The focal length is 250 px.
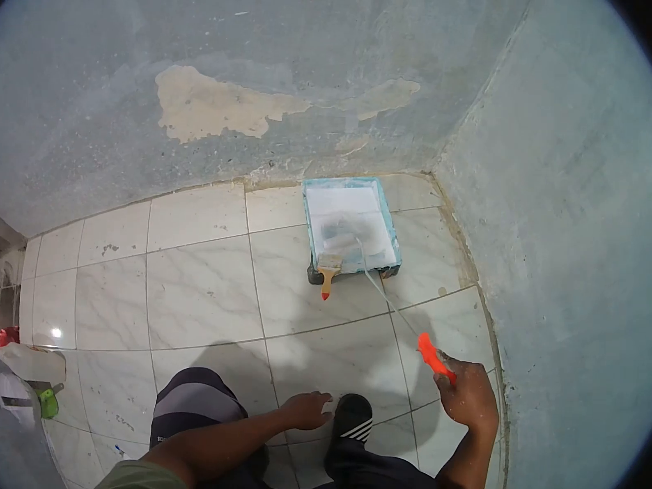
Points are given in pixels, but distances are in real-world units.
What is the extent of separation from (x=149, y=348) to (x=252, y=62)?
35.76 inches

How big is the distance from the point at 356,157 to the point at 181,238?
71.7 cm

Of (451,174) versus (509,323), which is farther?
(451,174)

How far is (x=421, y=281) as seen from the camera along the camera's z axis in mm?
837

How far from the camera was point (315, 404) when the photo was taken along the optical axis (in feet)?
1.510

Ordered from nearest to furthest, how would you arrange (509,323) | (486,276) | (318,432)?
(318,432) → (509,323) → (486,276)

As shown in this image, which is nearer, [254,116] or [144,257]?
[254,116]

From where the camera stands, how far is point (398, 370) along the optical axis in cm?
71.5

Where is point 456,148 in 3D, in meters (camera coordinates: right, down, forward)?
(0.545, -0.395, 0.897)

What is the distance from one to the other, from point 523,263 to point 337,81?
83.1cm

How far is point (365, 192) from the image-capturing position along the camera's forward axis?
2.959 feet

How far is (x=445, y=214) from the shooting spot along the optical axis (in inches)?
38.08

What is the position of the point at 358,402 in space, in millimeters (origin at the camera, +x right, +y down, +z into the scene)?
(104, 469, 646)

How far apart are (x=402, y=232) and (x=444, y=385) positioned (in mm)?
640

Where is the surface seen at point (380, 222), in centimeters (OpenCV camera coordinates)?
(18.6, -7.5, 85.1)

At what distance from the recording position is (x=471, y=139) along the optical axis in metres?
0.804

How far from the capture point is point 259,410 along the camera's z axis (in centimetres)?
61.7

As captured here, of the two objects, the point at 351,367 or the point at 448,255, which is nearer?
the point at 351,367

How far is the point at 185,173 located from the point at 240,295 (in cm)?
49.0

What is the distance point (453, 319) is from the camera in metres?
0.794

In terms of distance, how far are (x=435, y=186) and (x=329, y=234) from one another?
1.779ft

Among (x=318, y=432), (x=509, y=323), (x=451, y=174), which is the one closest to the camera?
(x=318, y=432)

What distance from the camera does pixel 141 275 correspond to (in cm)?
72.4
